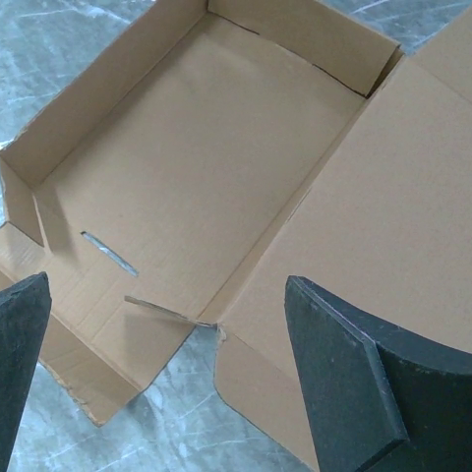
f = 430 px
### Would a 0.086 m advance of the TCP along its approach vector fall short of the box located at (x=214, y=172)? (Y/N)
Y.

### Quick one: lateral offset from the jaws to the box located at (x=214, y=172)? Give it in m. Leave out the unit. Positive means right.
+0.031

